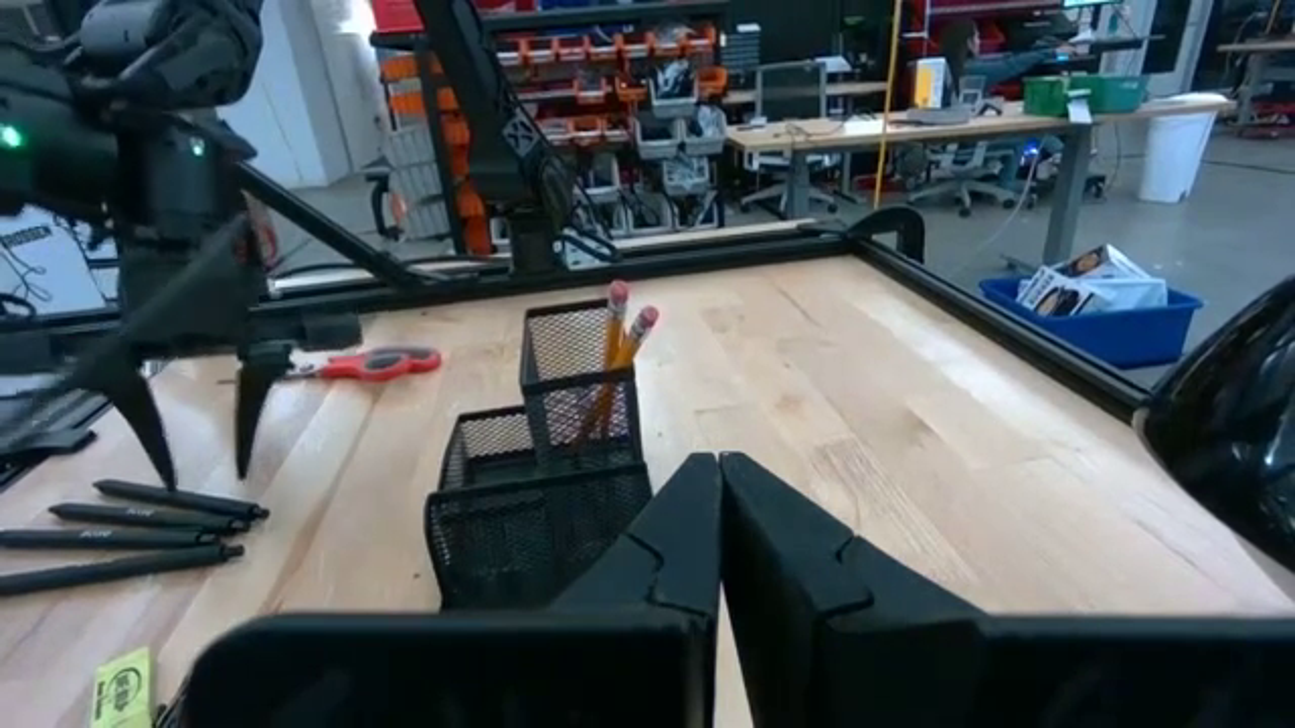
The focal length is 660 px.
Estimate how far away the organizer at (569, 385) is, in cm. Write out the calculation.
Real span ≈ 5.3 cm
Edges: (522, 395), (634, 378)
Span in pixels = √((634 − 522)² + (395 − 378)²) = 113 px
Depth = focal length × real span / span in pixels = 660 × 5.3 / 113 = 31.0 cm
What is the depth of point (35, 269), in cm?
247.7
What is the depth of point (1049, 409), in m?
0.430
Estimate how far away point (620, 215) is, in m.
2.349
